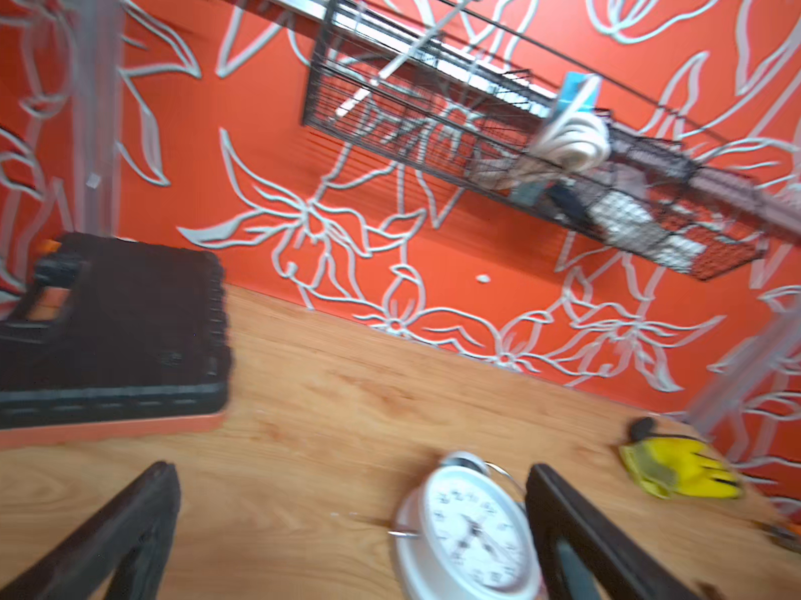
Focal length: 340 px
sideways alignment to the white alarm seen at x=465, y=555 = Right: 0.084 m.
forward fingertip travel left to the white alarm seen at x=465, y=555 = 0.086 m.
